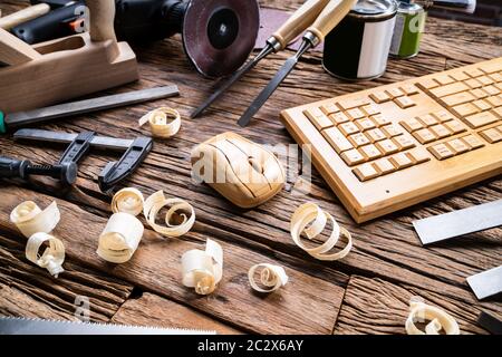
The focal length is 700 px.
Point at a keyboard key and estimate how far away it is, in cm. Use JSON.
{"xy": [450, 89], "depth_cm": 80.8}
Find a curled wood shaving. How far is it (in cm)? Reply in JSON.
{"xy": [316, 230], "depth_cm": 67.1}
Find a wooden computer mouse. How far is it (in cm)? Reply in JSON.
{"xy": [238, 170], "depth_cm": 68.5}
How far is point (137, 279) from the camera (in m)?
0.638
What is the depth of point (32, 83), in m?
0.807
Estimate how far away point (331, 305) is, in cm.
61.9
